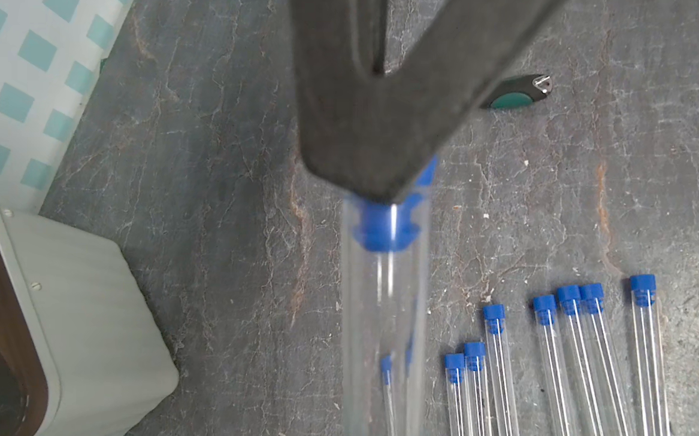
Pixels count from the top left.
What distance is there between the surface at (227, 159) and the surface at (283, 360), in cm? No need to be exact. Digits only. 20
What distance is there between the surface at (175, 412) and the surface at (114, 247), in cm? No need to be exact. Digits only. 16
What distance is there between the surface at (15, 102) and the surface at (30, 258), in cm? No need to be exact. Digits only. 26
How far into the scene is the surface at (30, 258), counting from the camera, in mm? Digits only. 306
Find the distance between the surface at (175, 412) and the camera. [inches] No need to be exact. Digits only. 14
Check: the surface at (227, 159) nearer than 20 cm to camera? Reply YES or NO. NO
